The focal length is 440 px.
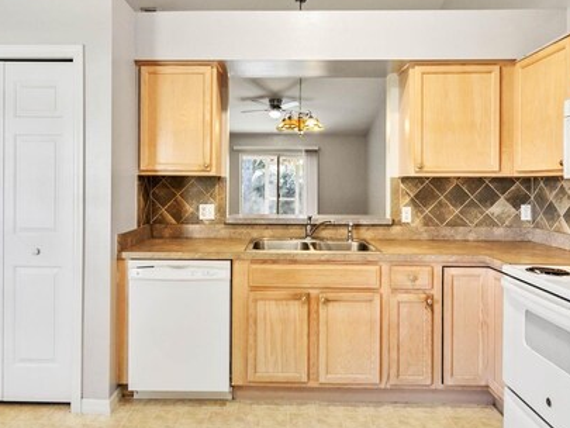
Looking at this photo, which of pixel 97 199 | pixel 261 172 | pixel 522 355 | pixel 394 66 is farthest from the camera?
pixel 261 172

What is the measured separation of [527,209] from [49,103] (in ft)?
10.2

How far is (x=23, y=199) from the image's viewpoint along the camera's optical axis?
7.97 ft

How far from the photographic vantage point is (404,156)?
299 cm

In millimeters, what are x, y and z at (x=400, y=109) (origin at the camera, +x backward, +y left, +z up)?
(-3090, -804, 737)

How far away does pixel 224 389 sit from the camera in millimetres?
2582

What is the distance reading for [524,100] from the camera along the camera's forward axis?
8.68ft

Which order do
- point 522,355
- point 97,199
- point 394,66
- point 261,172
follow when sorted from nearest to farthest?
point 522,355, point 97,199, point 394,66, point 261,172

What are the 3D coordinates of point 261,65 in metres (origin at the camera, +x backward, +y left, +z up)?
(-2.88, 0.16, 0.98)

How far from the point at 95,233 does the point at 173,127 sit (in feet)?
2.74

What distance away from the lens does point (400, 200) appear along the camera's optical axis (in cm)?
320

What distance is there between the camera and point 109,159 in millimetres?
2397

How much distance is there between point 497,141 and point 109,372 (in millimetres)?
2686

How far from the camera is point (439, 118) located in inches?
111

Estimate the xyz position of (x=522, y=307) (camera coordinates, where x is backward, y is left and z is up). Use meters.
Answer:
(-2.04, -1.06, -0.42)

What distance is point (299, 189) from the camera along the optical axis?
5564 mm

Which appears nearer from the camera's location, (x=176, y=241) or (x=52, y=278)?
(x=52, y=278)

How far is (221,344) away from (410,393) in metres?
1.13

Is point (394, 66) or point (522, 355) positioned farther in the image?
point (394, 66)

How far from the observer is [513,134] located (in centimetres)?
278

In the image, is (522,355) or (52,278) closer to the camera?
(522,355)

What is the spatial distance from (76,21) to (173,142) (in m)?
0.87

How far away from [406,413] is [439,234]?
122 cm
